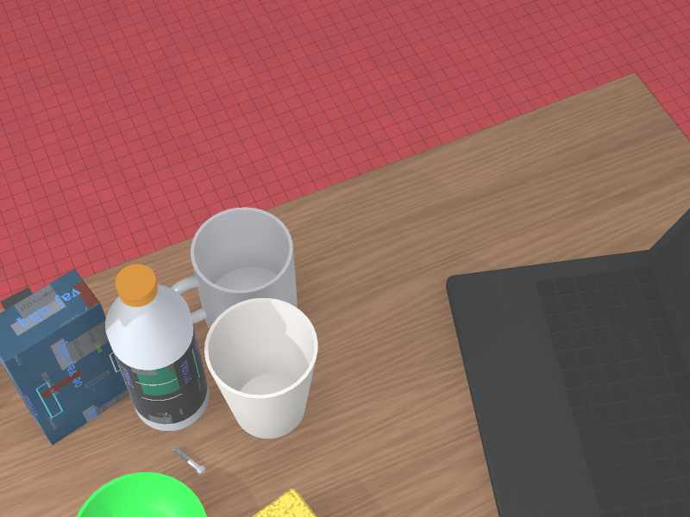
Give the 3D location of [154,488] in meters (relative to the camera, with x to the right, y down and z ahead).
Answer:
(-0.159, 0.192, 0.937)

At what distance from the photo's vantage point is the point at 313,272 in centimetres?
107.2

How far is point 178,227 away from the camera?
203.5 cm

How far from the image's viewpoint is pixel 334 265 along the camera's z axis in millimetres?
1076

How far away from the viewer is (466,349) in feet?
3.33

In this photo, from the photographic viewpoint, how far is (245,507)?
3.108 ft

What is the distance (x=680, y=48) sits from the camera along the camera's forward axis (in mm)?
2264

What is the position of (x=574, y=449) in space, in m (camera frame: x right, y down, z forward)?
(0.198, 0.164, 0.962)

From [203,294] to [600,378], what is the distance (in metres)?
0.36

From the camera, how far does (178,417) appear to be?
966 millimetres

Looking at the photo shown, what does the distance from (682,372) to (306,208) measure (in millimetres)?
389

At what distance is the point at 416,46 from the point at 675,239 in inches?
51.58

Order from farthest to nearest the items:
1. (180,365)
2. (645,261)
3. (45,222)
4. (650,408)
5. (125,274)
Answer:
(45,222)
(645,261)
(650,408)
(180,365)
(125,274)

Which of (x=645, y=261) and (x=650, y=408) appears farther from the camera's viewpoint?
(x=645, y=261)

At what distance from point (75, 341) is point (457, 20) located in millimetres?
1592

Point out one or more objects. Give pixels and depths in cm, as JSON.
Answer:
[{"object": "mug", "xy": [240, 262], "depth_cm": 106.1}, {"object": "bolt", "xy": [190, 461], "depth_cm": 96.3}]

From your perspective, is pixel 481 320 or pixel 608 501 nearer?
pixel 608 501

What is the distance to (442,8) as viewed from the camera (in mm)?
2326
